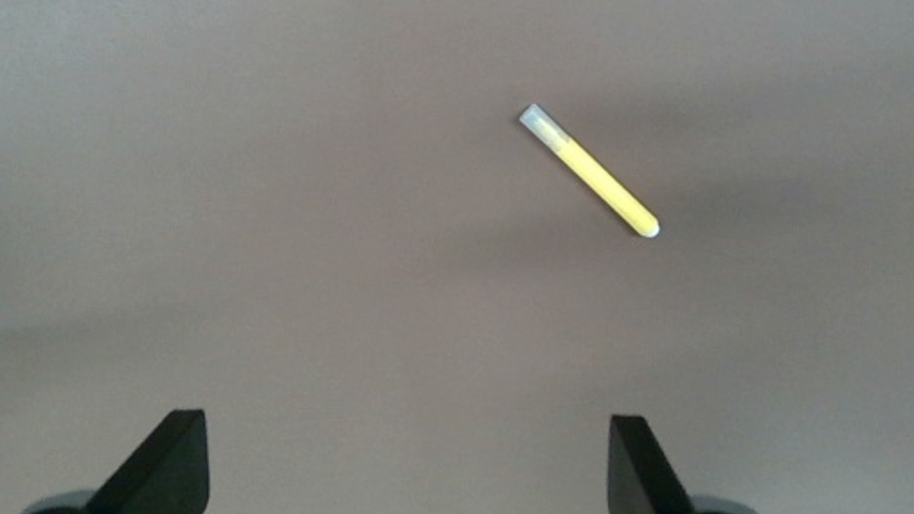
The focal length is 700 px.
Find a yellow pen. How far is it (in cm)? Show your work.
Pixel: (587, 168)
Edge pixels: (525, 109), (656, 235)
Size in pixels = sqrt((656 - 525)^2 + (235 - 109)^2) = 182 px
True size ≈ 13.7 cm
Depth = focal length * true size / size in pixels = 700 * 13.7 / 182 = 52.7 cm
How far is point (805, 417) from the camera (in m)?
0.573
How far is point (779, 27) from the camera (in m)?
0.494
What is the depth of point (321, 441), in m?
0.532
